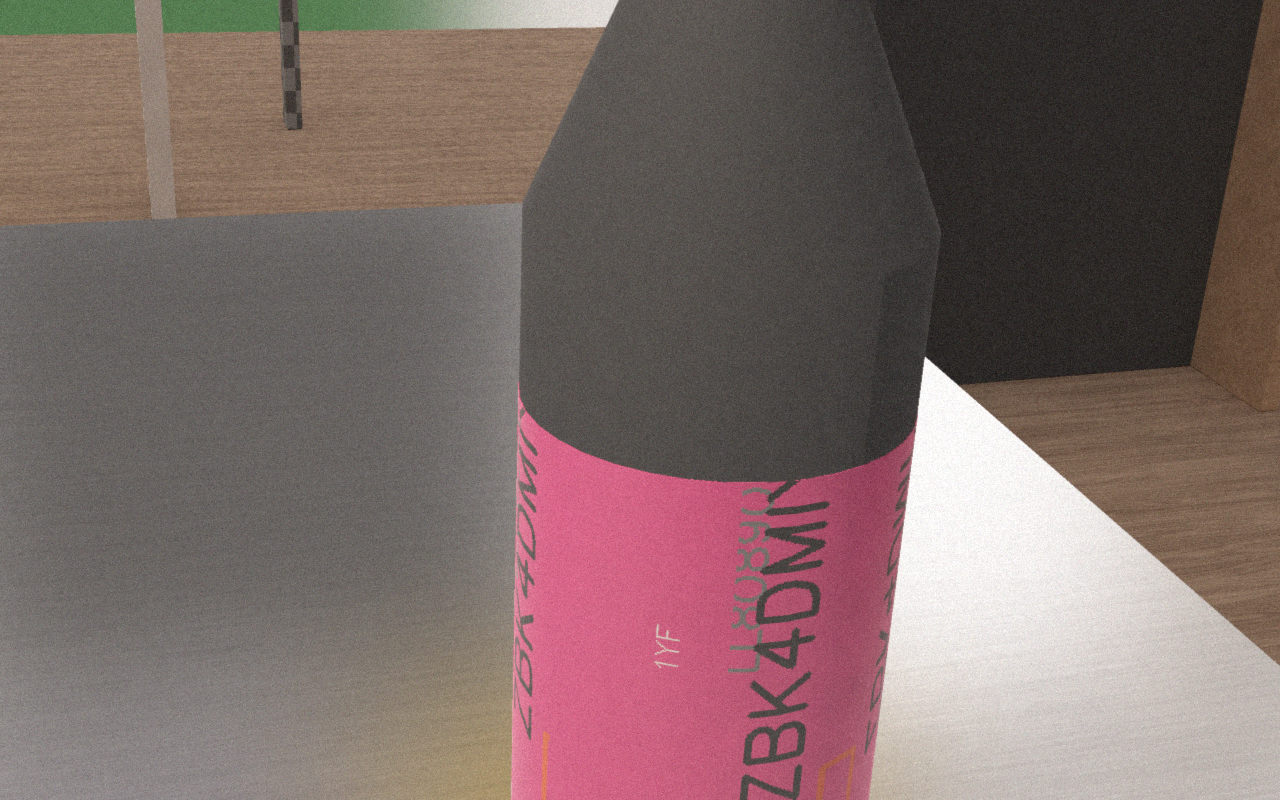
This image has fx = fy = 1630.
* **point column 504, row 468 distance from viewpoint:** 0.61 m
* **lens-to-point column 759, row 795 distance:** 0.31 m
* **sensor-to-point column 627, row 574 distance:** 0.29 m
